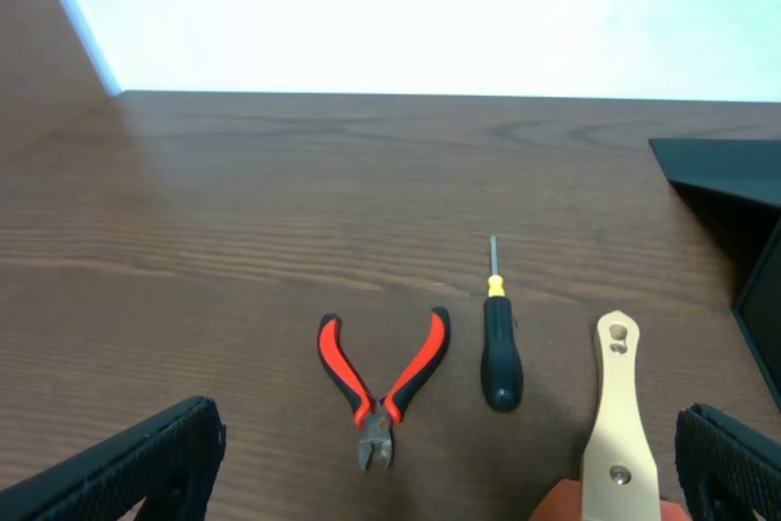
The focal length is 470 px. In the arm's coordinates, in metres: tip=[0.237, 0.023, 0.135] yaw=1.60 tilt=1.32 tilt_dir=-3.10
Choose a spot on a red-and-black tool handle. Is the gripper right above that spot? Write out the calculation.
Red-and-black tool handle: pixel (430, 355)
Going straight down, the gripper lands: below the image
Gap right in the image ≈ -0.016 m
Gap up in the image ≈ 0.129 m
Image right, in the arm's axes = (cos(yaw), sin(yaw)) = (cos(1.60), sin(1.60)) = (-0.029, 1.000)
Image up, in the arm's axes = (-sin(yaw), cos(yaw)) = (-1.000, -0.029)
Move = gap right * image right + gap up * image up = -0.016 * (-0.029, 1.000) + 0.129 * (-1.000, -0.029) = (-0.129, -0.020) m
Goal = tip + move = (0.237, 0.023) + (-0.129, -0.020) = (0.108, 0.003) m
Length of the move = sqrt((-0.129)^2 + (-0.020)^2) = 0.131 m
Lined up (within 0.02 m)? 0.131 >= 0.02, so no
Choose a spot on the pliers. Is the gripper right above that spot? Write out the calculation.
Pliers: pixel (376, 414)
Going straight down, the gripper lands: below the image
Gap right in the image ≈ -0.044 m
Gap up in the image ≈ 0.089 m
Image right, in the arm's axes = (cos(yaw), sin(yaw)) = (cos(1.60), sin(1.60)) = (-0.029, 1.000)
Image up, in the arm's axes = (-sin(yaw), cos(yaw)) = (-1.000, -0.029)
Move = gap right * image right + gap up * image up = -0.044 * (-0.029, 1.000) + 0.089 * (-1.000, -0.029) = (-0.088, -0.047) m
Goal = tip + move = (0.237, 0.023) + (-0.088, -0.047) = (0.149, -0.024) m
Length of the move = sqrt((-0.088)^2 + (-0.047)^2) = 0.100 m
Lined up (within 0.02 m)? 0.100 >= 0.02, so no
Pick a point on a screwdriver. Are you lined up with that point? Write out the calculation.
Screwdriver: pixel (501, 366)
Going straight down, the gripper lands: below the image
Gap right in the image ≈ 0.024 m
Gap up in the image ≈ 0.113 m
Image right, in the arm's axes = (cos(yaw), sin(yaw)) = (cos(1.60), sin(1.60)) = (-0.029, 1.000)
Image up, in the arm's axes = (-sin(yaw), cos(yaw)) = (-1.000, -0.029)
Move = gap right * image right + gap up * image up = 0.024 * (-0.029, 1.000) + 0.113 * (-1.000, -0.029) = (-0.114, 0.021) m
Goal = tip + move = (0.237, 0.023) + (-0.114, 0.021) = (0.123, 0.044) m
Length of the move = sqrt((-0.114)^2 + 0.021^2) = 0.116 m
Lined up (within 0.02 m)? 0.116 >= 0.02, so no
